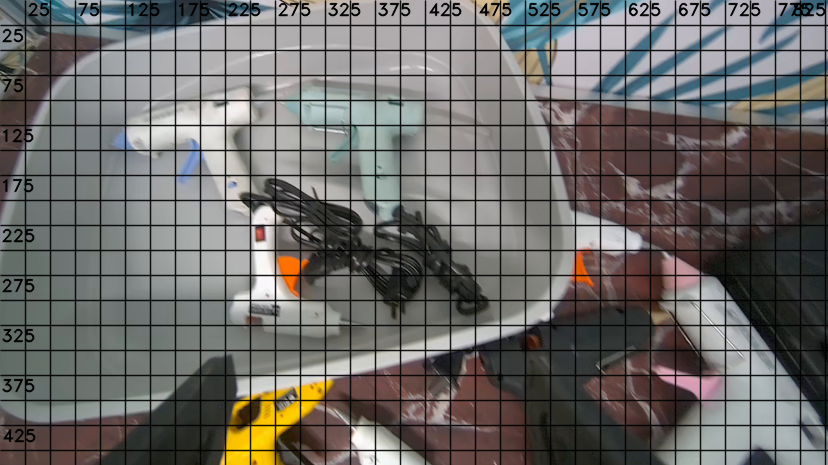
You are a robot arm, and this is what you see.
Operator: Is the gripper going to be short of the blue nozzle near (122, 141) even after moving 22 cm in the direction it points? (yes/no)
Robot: yes
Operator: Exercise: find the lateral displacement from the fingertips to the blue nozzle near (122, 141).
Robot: 29.0 cm to the left
